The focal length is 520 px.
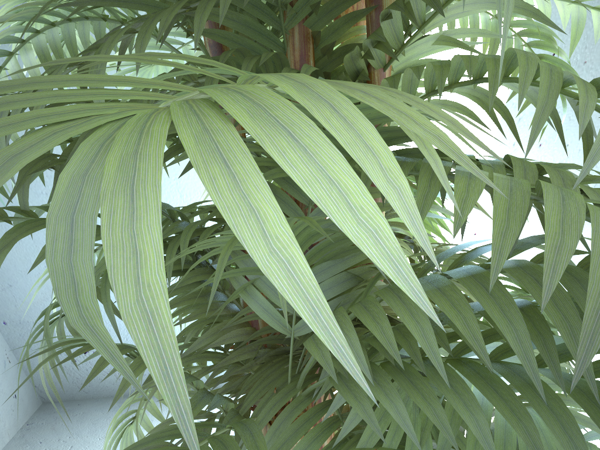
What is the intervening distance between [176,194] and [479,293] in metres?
1.49

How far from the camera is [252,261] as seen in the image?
1.50ft

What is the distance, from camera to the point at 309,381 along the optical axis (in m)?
0.45

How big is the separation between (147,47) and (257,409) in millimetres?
556

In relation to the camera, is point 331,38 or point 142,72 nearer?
point 331,38

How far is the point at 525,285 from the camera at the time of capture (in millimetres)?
262

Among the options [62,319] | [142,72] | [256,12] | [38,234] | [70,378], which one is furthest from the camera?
[70,378]

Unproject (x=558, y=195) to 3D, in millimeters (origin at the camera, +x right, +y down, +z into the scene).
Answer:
(120, -13, 241)

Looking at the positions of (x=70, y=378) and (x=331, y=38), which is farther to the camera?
(x=70, y=378)

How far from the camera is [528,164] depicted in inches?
13.1

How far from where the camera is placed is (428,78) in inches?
17.3

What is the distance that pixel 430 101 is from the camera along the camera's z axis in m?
0.49

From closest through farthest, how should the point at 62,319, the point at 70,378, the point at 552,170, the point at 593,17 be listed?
1. the point at 552,170
2. the point at 62,319
3. the point at 593,17
4. the point at 70,378

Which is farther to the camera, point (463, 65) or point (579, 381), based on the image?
point (463, 65)

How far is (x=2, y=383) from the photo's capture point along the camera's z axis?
2019 millimetres

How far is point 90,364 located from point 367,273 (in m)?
2.11

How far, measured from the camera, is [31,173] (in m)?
0.42

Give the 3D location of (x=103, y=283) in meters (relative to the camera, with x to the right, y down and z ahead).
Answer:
(-0.18, 0.05, 0.47)

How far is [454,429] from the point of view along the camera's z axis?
372mm

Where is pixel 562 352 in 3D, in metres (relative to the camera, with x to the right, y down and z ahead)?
(0.16, 0.08, 0.31)

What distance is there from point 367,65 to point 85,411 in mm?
2275

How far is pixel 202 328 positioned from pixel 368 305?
0.36 m

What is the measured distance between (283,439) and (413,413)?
0.10 meters
